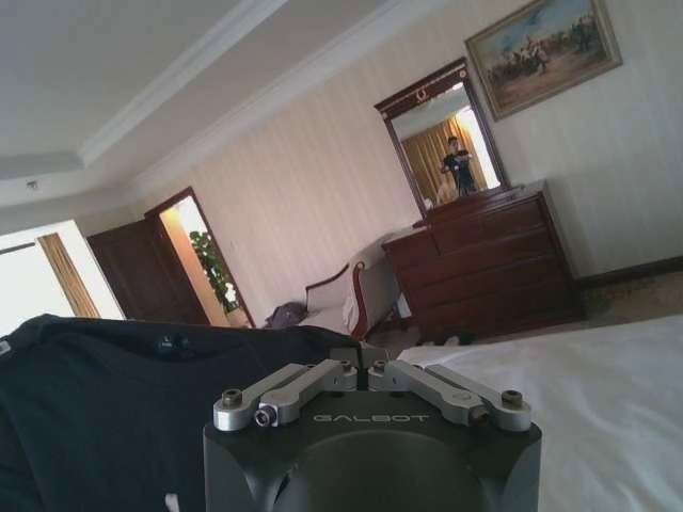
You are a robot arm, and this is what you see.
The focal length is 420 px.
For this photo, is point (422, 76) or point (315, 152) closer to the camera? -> Point (422, 76).
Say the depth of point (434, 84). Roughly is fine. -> 10 ft.
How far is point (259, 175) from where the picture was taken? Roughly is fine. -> 13 ft.
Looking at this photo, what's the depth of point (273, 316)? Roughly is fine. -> 14 ft.
